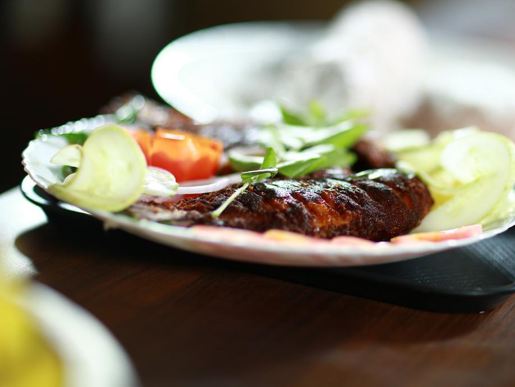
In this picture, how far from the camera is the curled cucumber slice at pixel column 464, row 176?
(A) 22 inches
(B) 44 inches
(A)
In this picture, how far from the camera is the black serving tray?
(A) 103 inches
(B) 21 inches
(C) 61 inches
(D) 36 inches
(B)
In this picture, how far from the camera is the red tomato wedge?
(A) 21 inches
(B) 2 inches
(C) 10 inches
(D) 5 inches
(A)
